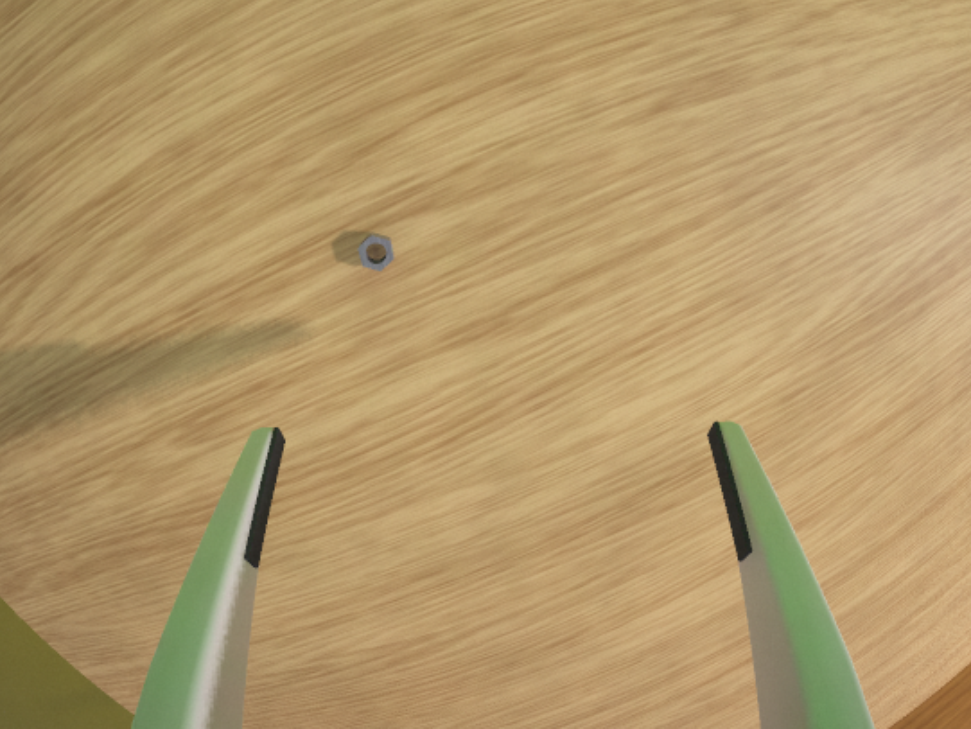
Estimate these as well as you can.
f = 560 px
1. Report the distance the nut seen at 370,261 lies ahead of the fingertips along the gripper's heading. In inches, please. Digits only.
2.1
2. How far must the fingertips go to be at pixel 831,45? In inches, please. Digits only.
7.1
3. Pixel 65,216 is how far from the camera? In inches, please. Digits only.
5.5
4. Operator check: pixel 65,216 left or right of TCP?
left
5. Am I to the right of the nut seen at 370,261, meaning I should slide left? (Y/N)
Y
